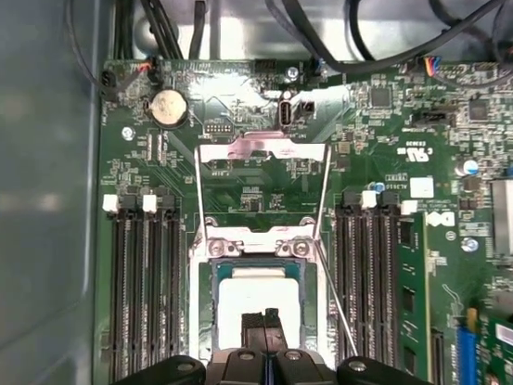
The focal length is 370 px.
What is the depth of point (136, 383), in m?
0.09
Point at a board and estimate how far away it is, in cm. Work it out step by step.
Pixel: (403, 134)
Edge pixels: (99, 223), (492, 227)
Size in pixels = √((492 − 99)² + (227 − 223)²) = 393 px
True size ≈ 22.4 cm
Depth = focal length × true size ÷ size in pixels = 370 × 22.4 ÷ 393 = 21.1 cm
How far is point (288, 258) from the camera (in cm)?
20.1
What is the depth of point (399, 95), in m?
0.21
